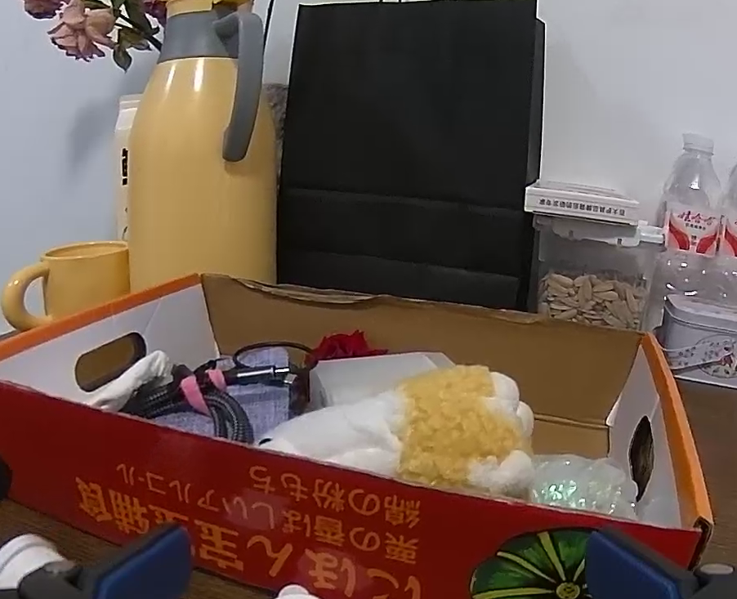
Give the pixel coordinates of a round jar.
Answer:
(18,561)

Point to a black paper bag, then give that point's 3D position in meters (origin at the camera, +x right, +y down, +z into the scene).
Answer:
(414, 149), at (0.043, -0.144, 0.566)

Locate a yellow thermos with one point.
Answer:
(202, 165)

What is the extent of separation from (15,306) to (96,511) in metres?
0.344

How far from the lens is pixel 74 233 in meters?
0.889

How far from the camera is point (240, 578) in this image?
21.1 centimetres

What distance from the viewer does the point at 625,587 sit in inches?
3.97

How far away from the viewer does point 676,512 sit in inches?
6.78

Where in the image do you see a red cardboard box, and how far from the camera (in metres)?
(308, 500), 0.187 metres

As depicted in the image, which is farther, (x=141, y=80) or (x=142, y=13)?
(x=141, y=80)

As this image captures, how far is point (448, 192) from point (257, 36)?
8.88 inches

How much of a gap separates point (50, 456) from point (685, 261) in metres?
0.561

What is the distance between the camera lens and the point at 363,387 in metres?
0.323

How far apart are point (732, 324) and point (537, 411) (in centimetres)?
22.8

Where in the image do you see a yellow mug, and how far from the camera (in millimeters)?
(79,279), 520 millimeters

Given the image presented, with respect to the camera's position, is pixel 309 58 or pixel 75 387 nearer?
pixel 75 387

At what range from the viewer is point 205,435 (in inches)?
7.67

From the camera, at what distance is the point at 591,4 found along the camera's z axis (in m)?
0.570

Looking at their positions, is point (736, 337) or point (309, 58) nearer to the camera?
point (736, 337)

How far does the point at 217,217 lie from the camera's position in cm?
50.0

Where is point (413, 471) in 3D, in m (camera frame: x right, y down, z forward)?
(0.016, 0.060, 0.206)

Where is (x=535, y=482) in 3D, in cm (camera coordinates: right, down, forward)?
(6.2, 6.6, 21.0)
